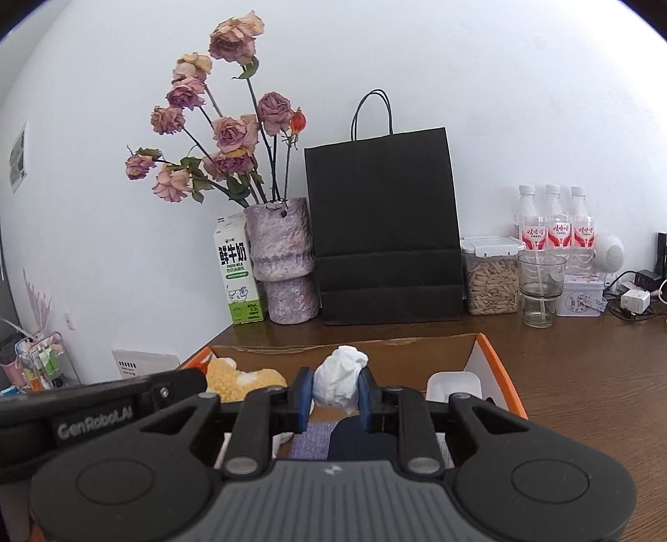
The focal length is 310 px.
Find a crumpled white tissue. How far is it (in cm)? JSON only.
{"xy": [339, 377], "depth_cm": 12.4}
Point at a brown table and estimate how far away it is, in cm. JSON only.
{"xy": [584, 375], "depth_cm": 27.9}
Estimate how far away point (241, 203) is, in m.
0.554
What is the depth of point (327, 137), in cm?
56.6
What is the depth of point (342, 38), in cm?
47.9
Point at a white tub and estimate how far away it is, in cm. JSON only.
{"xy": [452, 385], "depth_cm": 20.8}
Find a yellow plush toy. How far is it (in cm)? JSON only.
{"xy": [234, 377], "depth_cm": 27.1}
